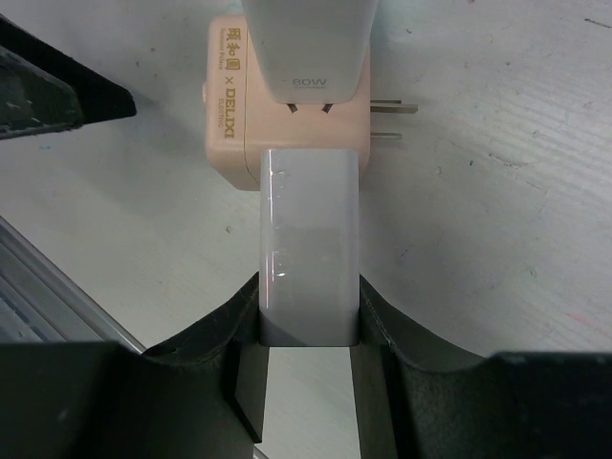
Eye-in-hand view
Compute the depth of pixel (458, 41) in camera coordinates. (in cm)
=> about 16.1 centimeters
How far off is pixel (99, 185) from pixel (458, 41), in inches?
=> about 9.7 inches
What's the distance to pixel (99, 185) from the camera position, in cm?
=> about 26.8 centimeters
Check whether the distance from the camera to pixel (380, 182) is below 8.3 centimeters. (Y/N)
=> N
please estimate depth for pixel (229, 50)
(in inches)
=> about 5.0 inches
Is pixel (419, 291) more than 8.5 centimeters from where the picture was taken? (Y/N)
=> Y
